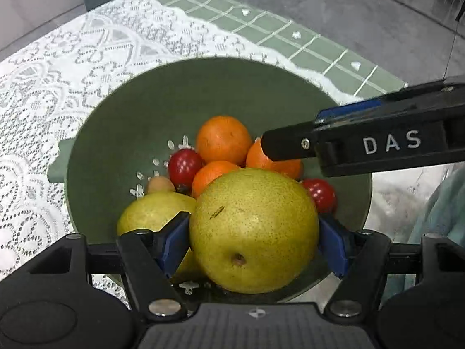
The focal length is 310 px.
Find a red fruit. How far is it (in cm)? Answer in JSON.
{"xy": [327, 203], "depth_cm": 19.7}
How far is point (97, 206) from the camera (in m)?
0.179
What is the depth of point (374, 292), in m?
0.065
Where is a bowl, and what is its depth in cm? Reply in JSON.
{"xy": [125, 143], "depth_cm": 22.8}
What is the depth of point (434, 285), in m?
0.061
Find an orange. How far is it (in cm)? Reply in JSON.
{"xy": [224, 139], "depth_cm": 24.5}
